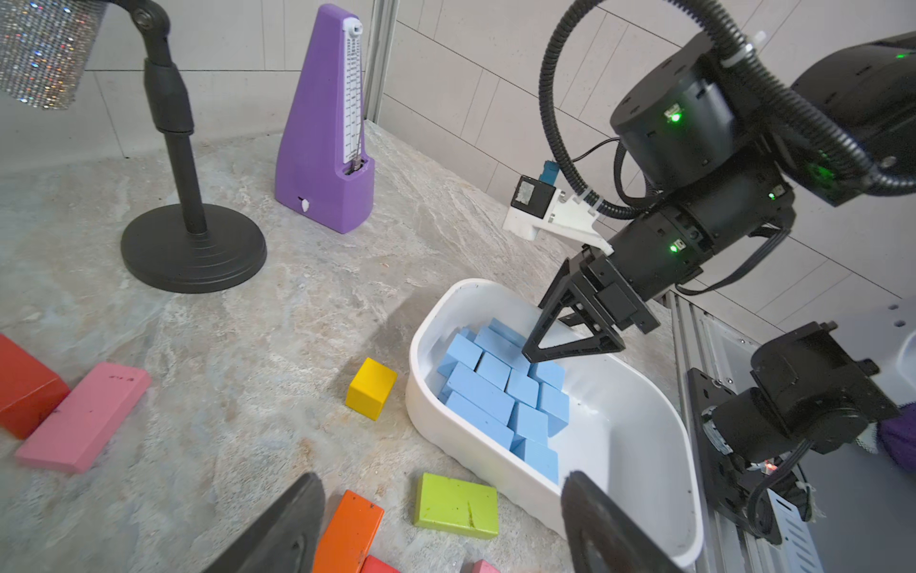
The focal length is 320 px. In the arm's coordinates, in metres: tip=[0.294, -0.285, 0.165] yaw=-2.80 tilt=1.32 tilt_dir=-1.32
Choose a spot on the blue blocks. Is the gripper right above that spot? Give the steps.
Blue blocks: pixel (499, 392)
Spot straight below the gripper: below the image
Error right in the image ≈ 0.091 m
Error up in the image ≈ 0.121 m
Image right, in the arm's axes = (cos(yaw), sin(yaw)) = (cos(-2.80), sin(-2.80)) = (-0.942, -0.335)
Image up, in the arm's axes = (-sin(yaw), cos(yaw)) = (0.335, -0.942)
Move = error right × image right + error up × image up = 0.091 × (-0.942, -0.335) + 0.121 × (0.335, -0.942) = (-0.045, -0.144) m
Goal = tip + move = (0.294, -0.285) + (-0.045, -0.144) = (0.249, -0.429) m
Length of the move = √((-0.045)² + (-0.144)²) = 0.151 m
Lined up (within 0.02 m)? 0.151 ≥ 0.02, so no
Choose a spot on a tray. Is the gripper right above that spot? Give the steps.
Tray: pixel (645, 447)
Spot straight below the gripper: below the image
Error right in the image ≈ 0.234 m
Error up in the image ≈ 0.095 m
Image right, in the arm's axes = (cos(yaw), sin(yaw)) = (cos(-2.80), sin(-2.80)) = (-0.942, -0.335)
Image up, in the arm's axes = (-sin(yaw), cos(yaw)) = (0.335, -0.942)
Move = error right × image right + error up × image up = 0.234 × (-0.942, -0.335) + 0.095 × (0.335, -0.942) = (-0.189, -0.168) m
Goal = tip + move = (0.294, -0.285) + (-0.189, -0.168) = (0.105, -0.453) m
Length of the move = √((-0.189)² + (-0.168)²) = 0.253 m
Lined up (within 0.02 m)? 0.253 ≥ 0.02, so no
